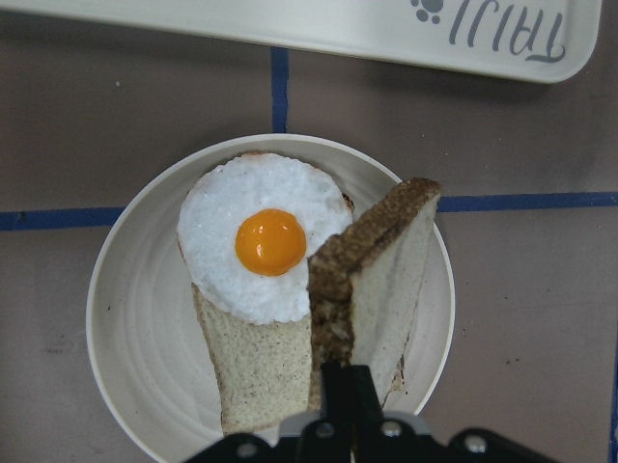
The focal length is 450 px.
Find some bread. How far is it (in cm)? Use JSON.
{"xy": [386, 270], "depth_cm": 16.7}
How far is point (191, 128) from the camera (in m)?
0.25
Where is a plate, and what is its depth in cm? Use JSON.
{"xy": [126, 328], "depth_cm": 23.6}
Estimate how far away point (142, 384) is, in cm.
24.0
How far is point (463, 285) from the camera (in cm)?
29.0
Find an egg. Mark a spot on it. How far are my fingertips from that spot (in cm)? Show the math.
Where the fingertips would meet: pixel (343, 393), depth ≈ 16.0 cm
Egg: pixel (266, 237), depth ≈ 22.6 cm
Forward = object depth - fingertip depth = 22.6 - 16.0 = 6.6 cm
Right of the fingertips ≈ -3.4 cm
Down from the fingertips ≈ -5.5 cm
Straight-line distance = √(forward² + right² + down²) = √(6.6² + (-3.4)² + (-5.5)²) = 9.2 cm
